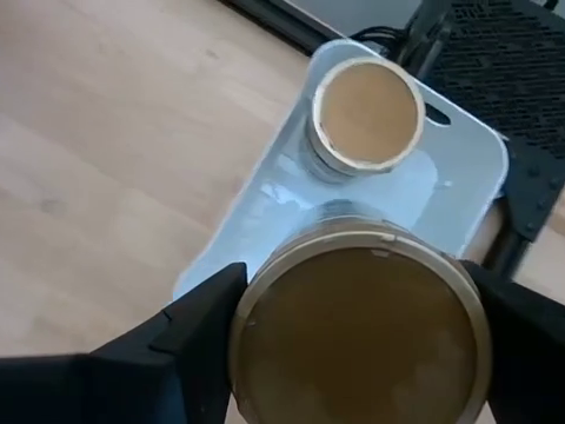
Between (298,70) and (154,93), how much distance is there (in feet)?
0.369

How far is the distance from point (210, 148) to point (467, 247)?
0.223 m

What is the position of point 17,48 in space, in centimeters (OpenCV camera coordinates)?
(-19.6, -12.1, 30.0)

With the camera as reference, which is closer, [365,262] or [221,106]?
[365,262]

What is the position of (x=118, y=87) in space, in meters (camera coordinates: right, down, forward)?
(-0.124, -0.094, 0.301)

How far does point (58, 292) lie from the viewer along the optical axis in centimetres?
29.8

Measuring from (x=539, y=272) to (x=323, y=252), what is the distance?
321mm

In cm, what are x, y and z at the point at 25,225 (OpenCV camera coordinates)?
(-19.0, 1.0, 29.9)

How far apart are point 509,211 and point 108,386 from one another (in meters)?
0.317

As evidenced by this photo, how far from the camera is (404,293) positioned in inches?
2.97

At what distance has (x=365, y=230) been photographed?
7.7 centimetres

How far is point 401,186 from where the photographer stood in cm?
29.8

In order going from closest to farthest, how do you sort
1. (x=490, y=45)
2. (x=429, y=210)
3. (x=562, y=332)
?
(x=562, y=332)
(x=429, y=210)
(x=490, y=45)

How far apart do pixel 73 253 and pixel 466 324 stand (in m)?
0.296

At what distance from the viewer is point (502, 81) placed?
587 millimetres

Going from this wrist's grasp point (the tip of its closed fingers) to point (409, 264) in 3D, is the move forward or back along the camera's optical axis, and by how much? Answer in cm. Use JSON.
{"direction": "back", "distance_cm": 3.3}

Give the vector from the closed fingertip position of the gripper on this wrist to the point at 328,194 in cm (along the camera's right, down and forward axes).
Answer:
(1.6, -3.2, 18.7)

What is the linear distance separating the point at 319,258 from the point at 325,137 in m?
0.119

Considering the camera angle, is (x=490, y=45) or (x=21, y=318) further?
(x=490, y=45)

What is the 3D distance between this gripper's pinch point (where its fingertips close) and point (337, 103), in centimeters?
10.9

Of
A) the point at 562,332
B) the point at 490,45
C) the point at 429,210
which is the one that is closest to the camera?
the point at 562,332

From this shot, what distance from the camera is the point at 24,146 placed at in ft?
0.982

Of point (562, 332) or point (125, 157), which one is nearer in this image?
point (562, 332)

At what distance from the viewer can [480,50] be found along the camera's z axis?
586 millimetres

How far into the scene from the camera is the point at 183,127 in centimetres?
30.1

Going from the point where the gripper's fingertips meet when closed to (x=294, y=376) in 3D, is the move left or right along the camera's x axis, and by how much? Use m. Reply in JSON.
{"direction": "left", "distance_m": 0.018}

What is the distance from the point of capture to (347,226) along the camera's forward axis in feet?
0.270
